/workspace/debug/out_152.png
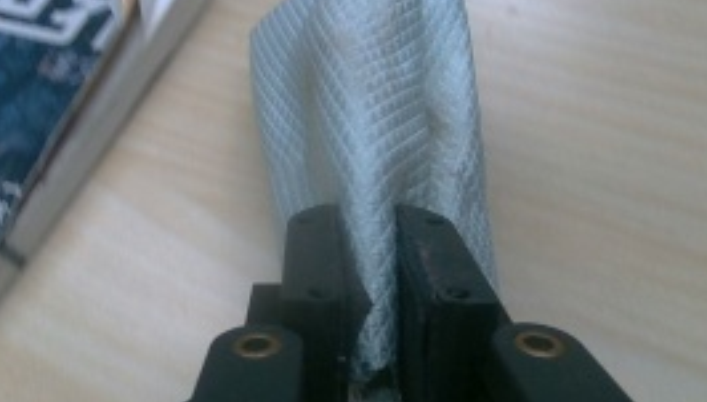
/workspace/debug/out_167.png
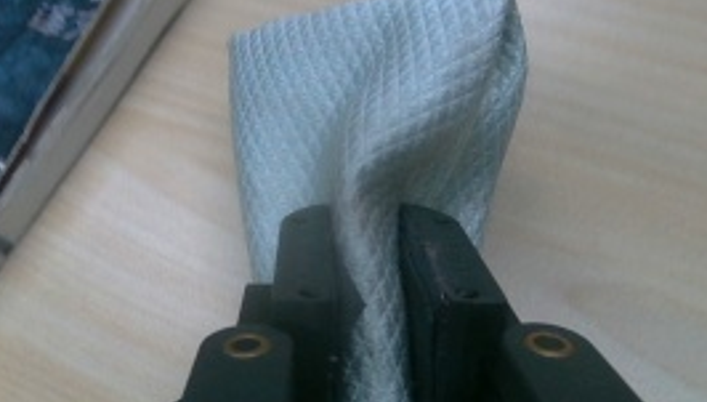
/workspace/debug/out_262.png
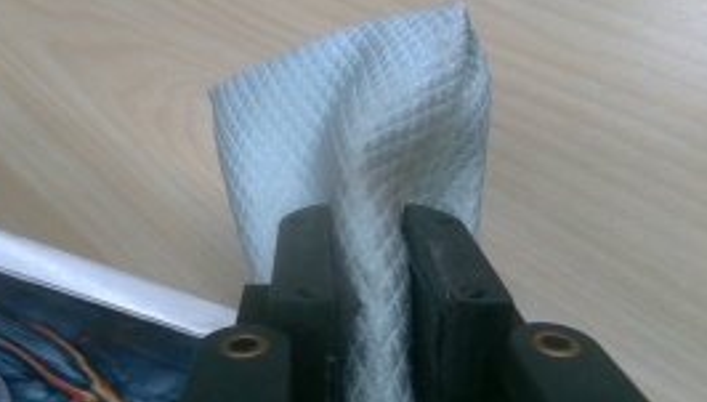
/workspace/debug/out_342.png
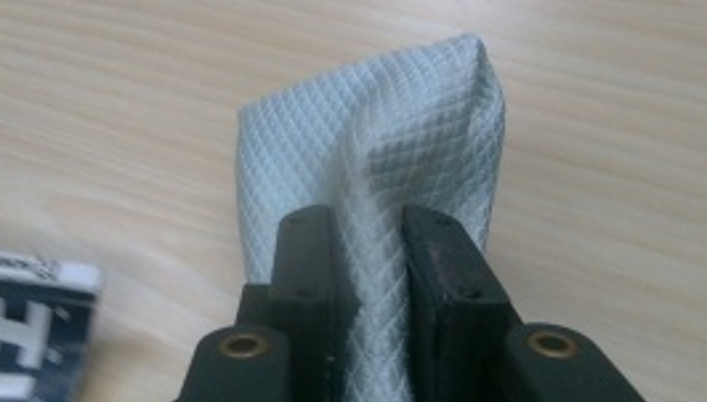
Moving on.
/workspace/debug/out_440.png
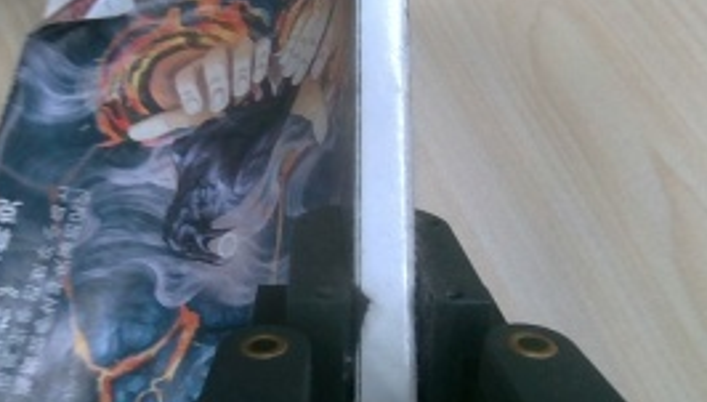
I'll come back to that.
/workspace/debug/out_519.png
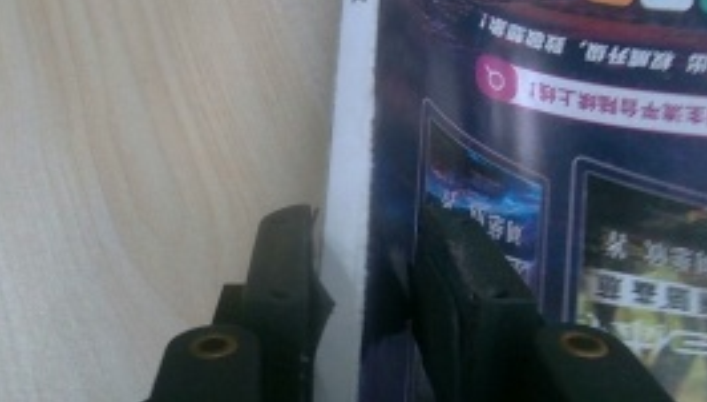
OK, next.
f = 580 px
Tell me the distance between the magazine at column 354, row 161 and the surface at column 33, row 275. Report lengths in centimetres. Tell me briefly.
10.1 cm
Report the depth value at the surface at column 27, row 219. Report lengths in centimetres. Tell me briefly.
Roughly 14.6 cm.
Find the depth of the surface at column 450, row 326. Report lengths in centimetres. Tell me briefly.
8.2 cm, roughly.
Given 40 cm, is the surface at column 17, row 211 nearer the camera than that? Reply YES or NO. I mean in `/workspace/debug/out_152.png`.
YES
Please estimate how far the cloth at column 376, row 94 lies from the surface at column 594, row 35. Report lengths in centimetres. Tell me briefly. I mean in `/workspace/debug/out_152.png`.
roughly 14.1 cm
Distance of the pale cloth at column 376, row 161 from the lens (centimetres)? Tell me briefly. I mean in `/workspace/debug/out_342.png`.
Close to 10.0 cm.
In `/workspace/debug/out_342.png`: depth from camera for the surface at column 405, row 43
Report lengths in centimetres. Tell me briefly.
23.1 cm or so.
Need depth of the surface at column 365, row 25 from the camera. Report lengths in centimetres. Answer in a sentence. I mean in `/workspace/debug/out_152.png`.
I'd say 11.0 cm.
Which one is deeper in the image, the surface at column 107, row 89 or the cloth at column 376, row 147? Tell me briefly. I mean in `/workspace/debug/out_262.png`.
Probably the surface at column 107, row 89.
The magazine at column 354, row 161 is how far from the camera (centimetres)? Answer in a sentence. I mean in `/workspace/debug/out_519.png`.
I'd estimate 9.0 cm.
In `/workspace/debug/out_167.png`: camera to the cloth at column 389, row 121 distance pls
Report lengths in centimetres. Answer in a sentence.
I'd say 9.7 cm.
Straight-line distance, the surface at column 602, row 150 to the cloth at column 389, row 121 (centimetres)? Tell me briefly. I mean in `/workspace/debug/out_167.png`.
Roughly 8.2 cm in a straight line.
